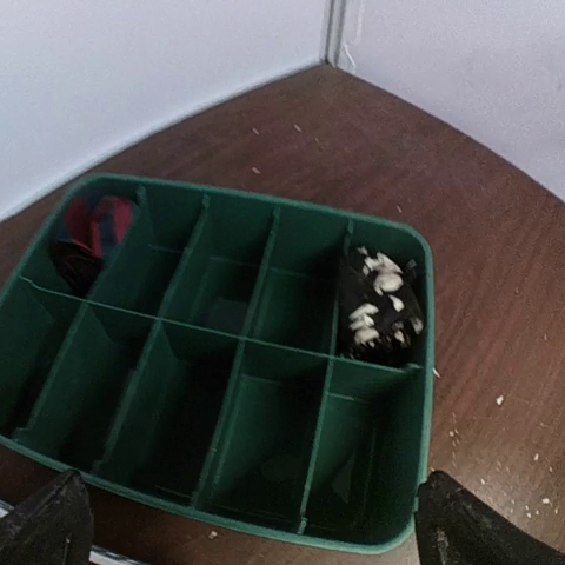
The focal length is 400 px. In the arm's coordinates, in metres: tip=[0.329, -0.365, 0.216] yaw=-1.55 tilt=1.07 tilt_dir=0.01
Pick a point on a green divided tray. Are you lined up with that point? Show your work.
Green divided tray: at (197, 391)
Spot straight below the gripper: (250, 526)
Gap right in the image: about -0.042 m
Gap up in the image: about 0.110 m
Image right, in the arm's axes = (cos(yaw), sin(yaw)) = (cos(-1.55), sin(-1.55)) = (0.021, -1.000)
Image up, in the arm's axes = (-sin(yaw), cos(yaw)) = (1.000, 0.021)
Move = gap right * image right + gap up * image up = -0.042 * (0.021, -1.000) + 0.110 * (1.000, 0.021) = (0.109, 0.044) m
Goal = tip + move = (0.329, -0.365) + (0.109, 0.044) = (0.438, -0.321) m
Distance to move = sqrt(0.109^2 + 0.044^2) = 0.118 m
Lined up (within 0.02 m)? 0.118 >= 0.02, so no
